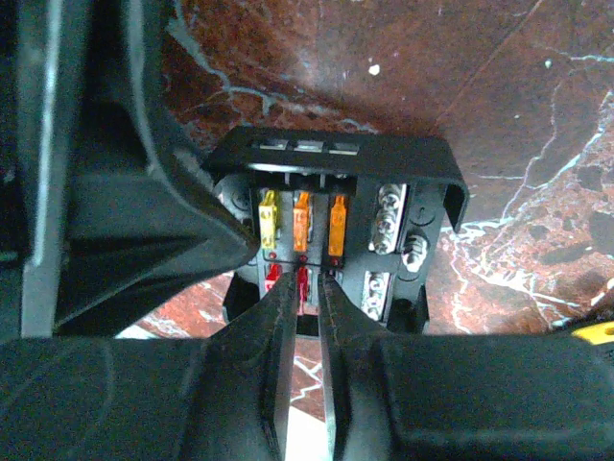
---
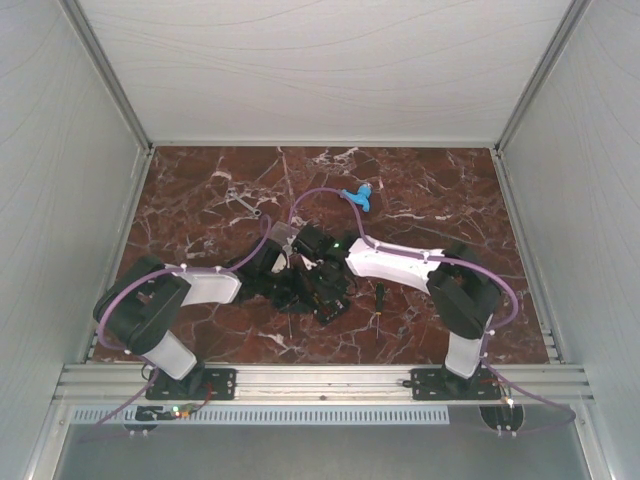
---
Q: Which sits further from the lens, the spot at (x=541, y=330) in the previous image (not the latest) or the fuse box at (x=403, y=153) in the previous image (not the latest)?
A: spot at (x=541, y=330) in the previous image (not the latest)
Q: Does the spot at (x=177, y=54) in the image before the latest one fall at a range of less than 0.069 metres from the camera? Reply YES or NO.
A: NO
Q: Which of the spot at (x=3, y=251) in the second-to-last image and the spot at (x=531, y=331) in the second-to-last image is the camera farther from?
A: spot at (x=531, y=331) in the second-to-last image
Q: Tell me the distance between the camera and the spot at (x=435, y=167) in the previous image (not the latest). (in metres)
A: 0.117
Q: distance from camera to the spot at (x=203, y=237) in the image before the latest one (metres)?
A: 0.116
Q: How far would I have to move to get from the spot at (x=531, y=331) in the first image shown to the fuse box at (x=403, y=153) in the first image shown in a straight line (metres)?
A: 0.132
